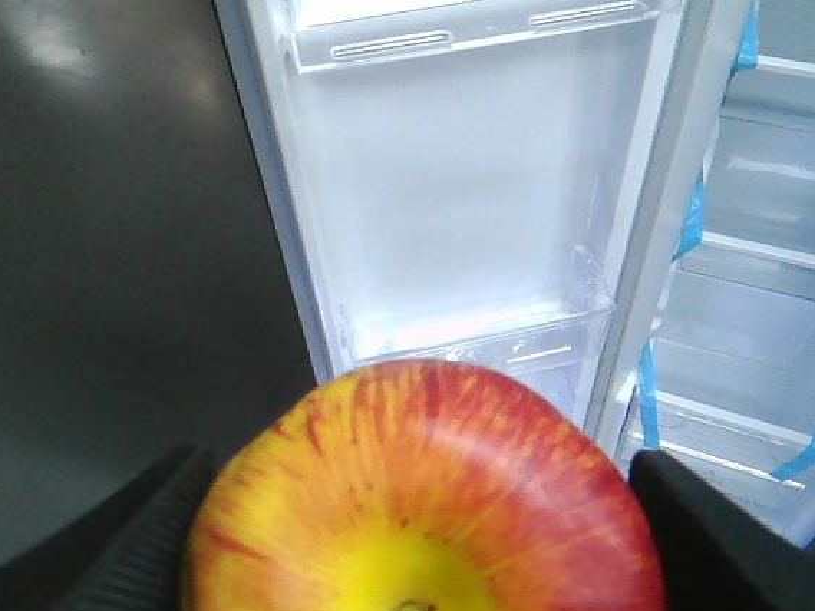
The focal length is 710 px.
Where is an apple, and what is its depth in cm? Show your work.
Pixel: (429, 489)
Edges: (194, 524), (647, 524)
Span in pixels = 647 - 194 = 453 px
Physical span ≈ 6.2 cm
Depth = focal length · physical span / span in pixels = 710 · 6.2 / 453 = 9.7 cm
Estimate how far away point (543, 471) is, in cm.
9.6
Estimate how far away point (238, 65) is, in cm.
51.2
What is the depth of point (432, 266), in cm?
71.7
